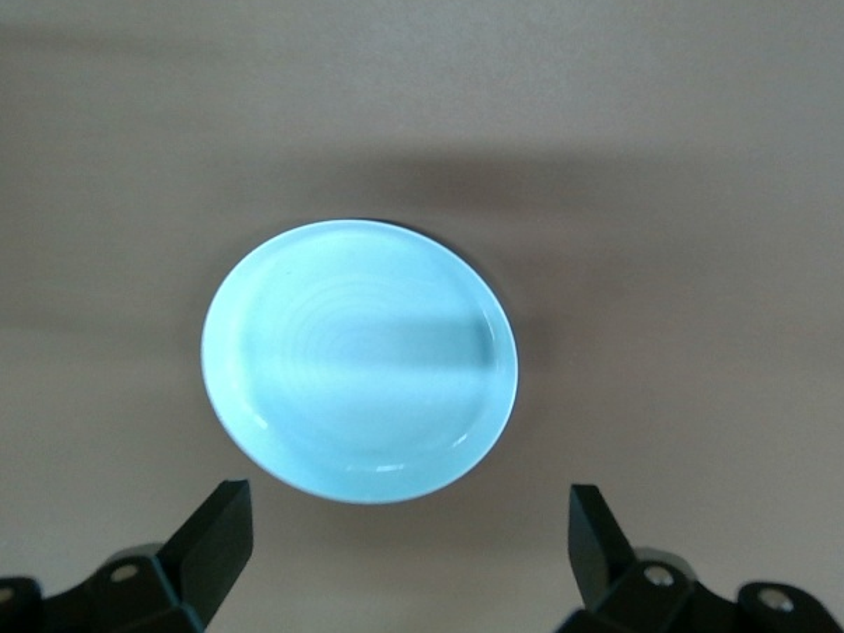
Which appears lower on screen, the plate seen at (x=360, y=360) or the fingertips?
The fingertips are lower in the image.

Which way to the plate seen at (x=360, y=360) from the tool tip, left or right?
The answer is left.

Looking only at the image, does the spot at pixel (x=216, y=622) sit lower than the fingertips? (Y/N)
Y.

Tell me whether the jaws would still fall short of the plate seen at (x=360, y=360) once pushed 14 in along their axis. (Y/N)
N

